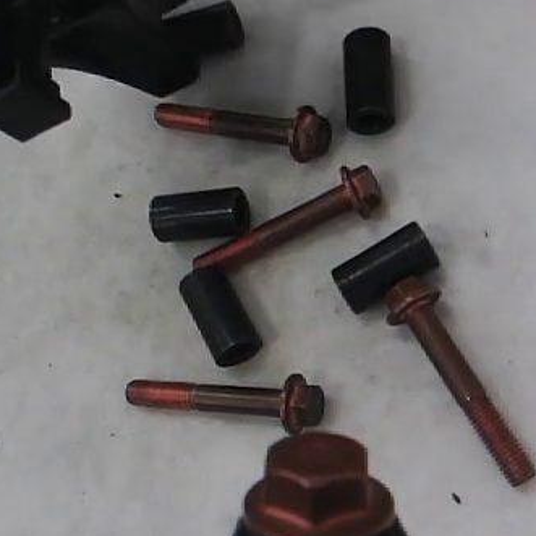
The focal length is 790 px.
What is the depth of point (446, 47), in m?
0.295
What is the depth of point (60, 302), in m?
0.314
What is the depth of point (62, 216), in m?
0.324
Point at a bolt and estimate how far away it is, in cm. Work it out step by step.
Location: (318, 493)
Edges: (251, 490), (387, 490)
Size in pixels = 387 - 251 = 136 px
Physical size ≈ 1.8 cm
Distance = focal length × physical size / size in pixels = 790 × 1.8 / 136 = 10.5 cm
